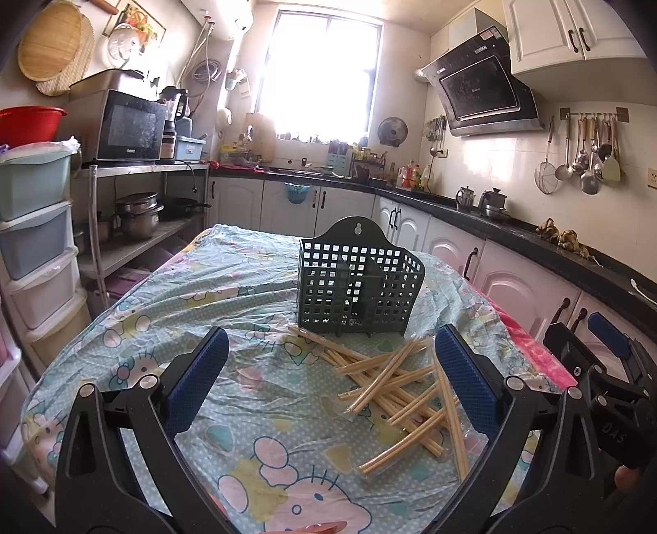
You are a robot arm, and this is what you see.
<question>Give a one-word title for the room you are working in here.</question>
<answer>Kitchen</answer>
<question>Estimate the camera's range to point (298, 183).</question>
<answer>168.8 cm.</answer>
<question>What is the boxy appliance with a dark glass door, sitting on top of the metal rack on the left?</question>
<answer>a microwave oven</answer>
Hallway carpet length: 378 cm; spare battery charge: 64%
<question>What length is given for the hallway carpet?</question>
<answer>378 cm</answer>
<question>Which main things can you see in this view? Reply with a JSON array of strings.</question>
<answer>["table with a patterned cloth", "perforated basket", "wooden chopsticks", "microwave", "metal rack", "stacked plastic drawers", "window", "range hood", "hanging utensils", "white cabinets", "dark countertop", "gripper jaws"]</answer>
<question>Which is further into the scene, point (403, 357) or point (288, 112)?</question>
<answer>Point (288, 112).</answer>
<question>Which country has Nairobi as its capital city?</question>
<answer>Kenya</answer>
